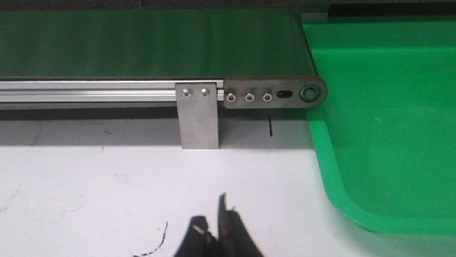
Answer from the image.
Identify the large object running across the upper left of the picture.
It is a conveyor with a dark green belt and a metal side rail.
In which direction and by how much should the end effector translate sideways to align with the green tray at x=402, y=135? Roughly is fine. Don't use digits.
Right by seven inches
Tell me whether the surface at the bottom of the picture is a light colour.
Yes, it's light.
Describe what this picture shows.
A conveyor with a dark green belt and metal frame stands on a marked whitish surface beside a bright green bin, with dark gripper tips at the bottom.
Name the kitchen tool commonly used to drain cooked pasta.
A colander.
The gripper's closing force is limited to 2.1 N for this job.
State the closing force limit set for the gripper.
The gripper's closing force is limited to 2.1 N.
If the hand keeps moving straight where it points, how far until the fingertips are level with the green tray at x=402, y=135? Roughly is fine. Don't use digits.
Ten inches
